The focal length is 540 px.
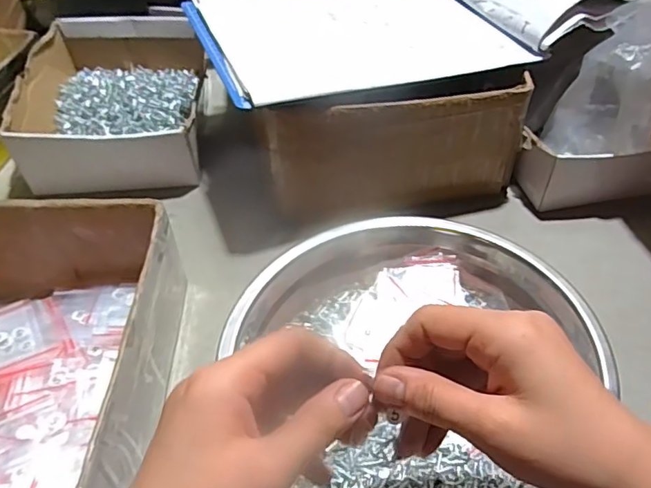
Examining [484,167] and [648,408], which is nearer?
[648,408]

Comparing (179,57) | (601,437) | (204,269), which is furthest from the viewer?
(179,57)

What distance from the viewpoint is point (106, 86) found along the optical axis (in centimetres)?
66.7

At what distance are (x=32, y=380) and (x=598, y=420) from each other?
36.6cm

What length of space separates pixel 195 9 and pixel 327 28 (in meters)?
0.13

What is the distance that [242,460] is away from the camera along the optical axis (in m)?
0.22

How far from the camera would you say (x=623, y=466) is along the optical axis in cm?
19.9

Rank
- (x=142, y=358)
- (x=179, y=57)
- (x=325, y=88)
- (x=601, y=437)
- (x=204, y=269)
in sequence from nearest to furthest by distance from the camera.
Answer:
(x=601, y=437), (x=142, y=358), (x=325, y=88), (x=204, y=269), (x=179, y=57)

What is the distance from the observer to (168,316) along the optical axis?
1.367 feet

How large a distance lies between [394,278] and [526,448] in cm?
22.7

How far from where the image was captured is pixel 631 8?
1.630 feet

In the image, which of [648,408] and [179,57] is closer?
[648,408]

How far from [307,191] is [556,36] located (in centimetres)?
27.5

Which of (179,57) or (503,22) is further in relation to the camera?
(179,57)

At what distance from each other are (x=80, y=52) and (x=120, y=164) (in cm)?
25.5

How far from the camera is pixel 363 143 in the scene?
47.5 cm

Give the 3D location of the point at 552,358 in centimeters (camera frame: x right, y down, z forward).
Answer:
(9.8, 5.0, 21.7)

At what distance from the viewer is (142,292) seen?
360 millimetres

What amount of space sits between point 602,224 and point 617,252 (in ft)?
0.14

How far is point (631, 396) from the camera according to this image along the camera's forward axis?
0.39m

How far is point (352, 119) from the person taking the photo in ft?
1.50

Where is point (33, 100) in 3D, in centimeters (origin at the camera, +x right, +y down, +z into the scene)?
(-29.1, -14.3, 61.5)

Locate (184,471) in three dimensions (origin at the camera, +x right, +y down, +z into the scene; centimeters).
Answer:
(-5.5, 9.1, 21.8)
